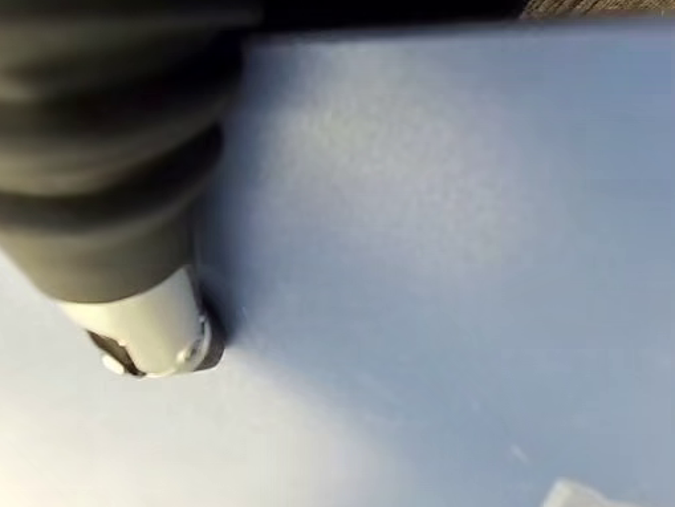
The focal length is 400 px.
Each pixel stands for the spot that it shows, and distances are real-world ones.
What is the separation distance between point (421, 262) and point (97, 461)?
0.150m

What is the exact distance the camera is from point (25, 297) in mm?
118

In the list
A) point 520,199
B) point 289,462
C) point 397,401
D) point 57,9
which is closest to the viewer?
point 57,9

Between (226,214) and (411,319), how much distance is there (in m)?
0.041

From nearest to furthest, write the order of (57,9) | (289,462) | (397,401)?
(57,9) → (397,401) → (289,462)

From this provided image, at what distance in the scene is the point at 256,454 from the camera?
11.1 cm

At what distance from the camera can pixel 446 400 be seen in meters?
0.080

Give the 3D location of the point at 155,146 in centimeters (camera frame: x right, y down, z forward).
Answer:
(-2.4, -1.4, 5.3)

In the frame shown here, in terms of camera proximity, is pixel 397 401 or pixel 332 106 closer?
pixel 332 106

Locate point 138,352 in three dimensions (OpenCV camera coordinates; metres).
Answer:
(-0.039, 0.019, 0.077)

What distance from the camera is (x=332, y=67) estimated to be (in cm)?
6.1

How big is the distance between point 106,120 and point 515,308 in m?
0.064

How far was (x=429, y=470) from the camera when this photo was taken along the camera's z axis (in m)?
0.090

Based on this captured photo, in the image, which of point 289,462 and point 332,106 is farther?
point 289,462

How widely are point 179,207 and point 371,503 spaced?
3.43 inches

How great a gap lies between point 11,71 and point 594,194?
7.0cm

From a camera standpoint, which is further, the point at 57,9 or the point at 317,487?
the point at 317,487

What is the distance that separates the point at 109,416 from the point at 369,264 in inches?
4.35

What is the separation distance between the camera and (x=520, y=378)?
7.2 centimetres

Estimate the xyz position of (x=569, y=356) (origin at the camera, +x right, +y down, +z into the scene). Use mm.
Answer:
(37, 17, 67)

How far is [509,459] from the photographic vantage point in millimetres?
81

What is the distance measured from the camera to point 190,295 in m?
0.078

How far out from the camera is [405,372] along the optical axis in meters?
0.081
